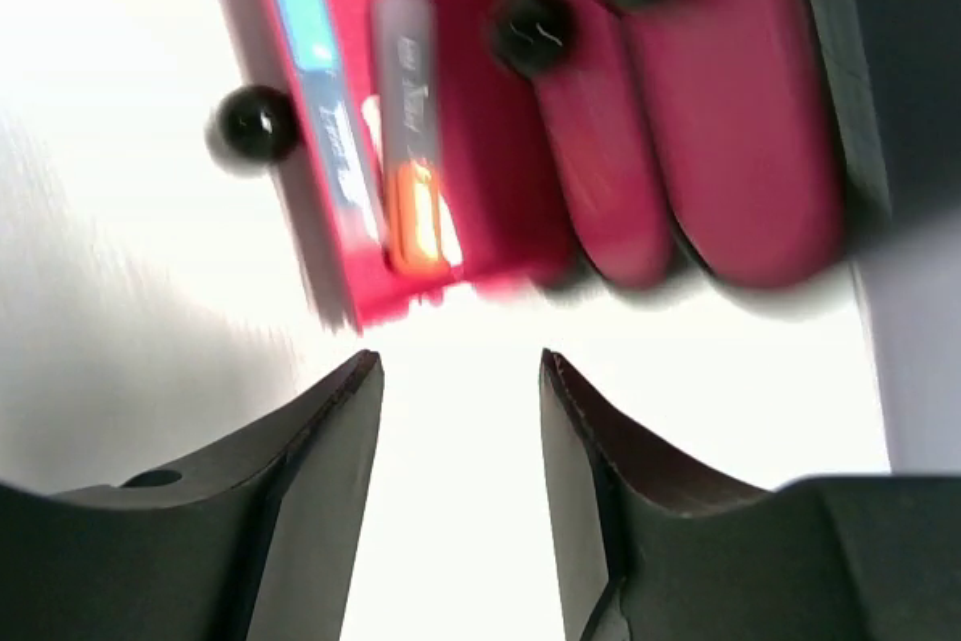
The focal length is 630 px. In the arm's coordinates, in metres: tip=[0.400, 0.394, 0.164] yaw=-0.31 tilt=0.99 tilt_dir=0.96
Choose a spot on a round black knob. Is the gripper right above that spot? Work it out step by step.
Round black knob: pixel (530, 21)
Where the gripper would land: (340, 345)
Gap right in the image ≈ 0.035 m
Gap up in the image ≈ 0.106 m
Image right, in the arm's axes = (cos(yaw), sin(yaw)) = (cos(-0.31), sin(-0.31)) = (0.952, -0.305)
Image up, in the arm's axes = (-sin(yaw), cos(yaw)) = (0.305, 0.952)
Move = gap right * image right + gap up * image up = 0.035 * (0.952, -0.305) + 0.106 * (0.305, 0.952) = (0.066, 0.090) m
Goal = tip + move = (0.400, 0.394) + (0.066, 0.090) = (0.466, 0.484) m
Distance to move = sqrt(0.066^2 + 0.090^2) = 0.112 m
Lined up (within 0.02 m)? 0.112 >= 0.02, so no
